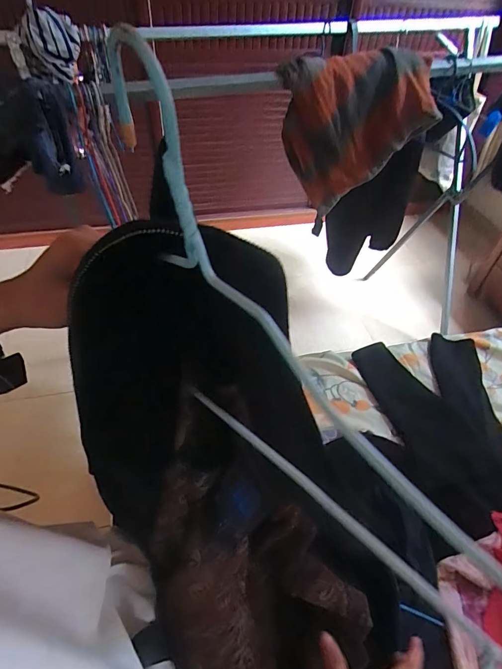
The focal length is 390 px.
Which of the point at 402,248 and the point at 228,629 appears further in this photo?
the point at 402,248

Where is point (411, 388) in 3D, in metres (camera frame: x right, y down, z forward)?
(0.461, 0.156, 1.108)

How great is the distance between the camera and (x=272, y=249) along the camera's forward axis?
2.232m

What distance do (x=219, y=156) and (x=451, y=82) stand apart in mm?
626

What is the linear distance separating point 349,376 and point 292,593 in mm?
739

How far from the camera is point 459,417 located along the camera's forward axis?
105.6 cm

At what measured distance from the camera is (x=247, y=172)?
1.146 meters

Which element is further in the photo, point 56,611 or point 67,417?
point 67,417

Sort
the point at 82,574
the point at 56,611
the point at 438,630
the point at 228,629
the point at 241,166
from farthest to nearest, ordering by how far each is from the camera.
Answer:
the point at 241,166
the point at 438,630
the point at 228,629
the point at 82,574
the point at 56,611

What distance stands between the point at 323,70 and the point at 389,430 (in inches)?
34.48

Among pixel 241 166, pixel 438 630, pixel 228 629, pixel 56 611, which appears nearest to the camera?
pixel 56 611

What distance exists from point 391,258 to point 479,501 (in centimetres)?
167.5

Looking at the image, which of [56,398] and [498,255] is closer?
[56,398]

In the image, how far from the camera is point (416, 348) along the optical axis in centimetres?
121.6

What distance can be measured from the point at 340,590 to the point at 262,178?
3.535 ft

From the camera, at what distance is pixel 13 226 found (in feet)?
2.645

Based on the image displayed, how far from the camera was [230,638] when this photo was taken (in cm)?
38.5

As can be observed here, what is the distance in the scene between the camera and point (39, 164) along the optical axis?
27.04 inches

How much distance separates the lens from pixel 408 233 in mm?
2152

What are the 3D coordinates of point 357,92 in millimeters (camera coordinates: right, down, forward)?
(242, -552, 880)

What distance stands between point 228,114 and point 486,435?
102.2 cm

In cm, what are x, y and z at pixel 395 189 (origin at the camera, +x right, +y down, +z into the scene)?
(62.2, -62.6, 166.1)

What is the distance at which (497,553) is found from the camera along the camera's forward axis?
2.378 ft
